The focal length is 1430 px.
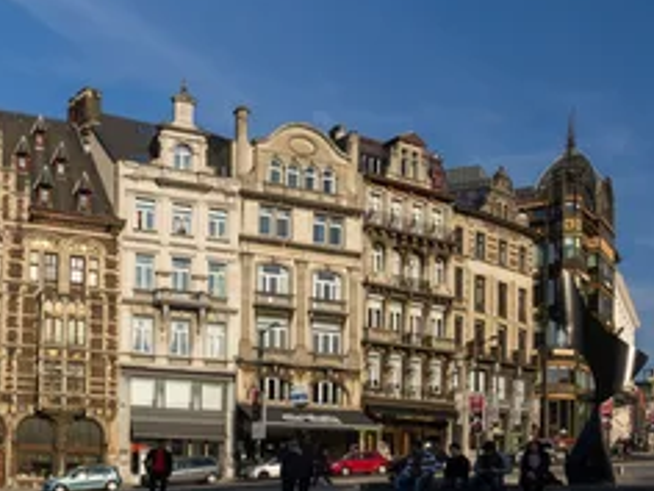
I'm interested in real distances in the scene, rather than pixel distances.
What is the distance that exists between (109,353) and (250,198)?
1161 centimetres

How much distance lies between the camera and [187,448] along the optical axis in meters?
73.4

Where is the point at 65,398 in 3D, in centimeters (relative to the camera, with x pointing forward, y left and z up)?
(6961, 1287, -749)

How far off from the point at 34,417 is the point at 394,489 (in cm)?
3957

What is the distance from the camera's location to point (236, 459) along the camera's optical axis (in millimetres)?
74684

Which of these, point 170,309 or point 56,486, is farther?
point 170,309

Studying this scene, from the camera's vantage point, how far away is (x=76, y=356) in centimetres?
7026

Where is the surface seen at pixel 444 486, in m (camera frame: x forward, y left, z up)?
(30.64, -2.50, -5.14)

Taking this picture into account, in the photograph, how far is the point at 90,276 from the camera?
233ft

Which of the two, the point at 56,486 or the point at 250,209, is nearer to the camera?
the point at 56,486

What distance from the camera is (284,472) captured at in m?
31.0

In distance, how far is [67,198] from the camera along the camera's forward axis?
71636mm

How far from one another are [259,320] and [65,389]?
11.8 meters

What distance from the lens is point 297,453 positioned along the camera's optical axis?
3139cm

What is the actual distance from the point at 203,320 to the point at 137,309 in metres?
3.65

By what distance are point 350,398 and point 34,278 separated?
19.6m

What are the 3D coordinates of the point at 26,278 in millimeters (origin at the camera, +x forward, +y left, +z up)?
(69089, 14679, -1625)

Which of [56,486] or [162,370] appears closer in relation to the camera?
[56,486]

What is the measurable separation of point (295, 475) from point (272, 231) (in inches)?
1828

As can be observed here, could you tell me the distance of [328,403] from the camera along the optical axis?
257 feet

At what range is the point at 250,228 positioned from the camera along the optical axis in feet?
250
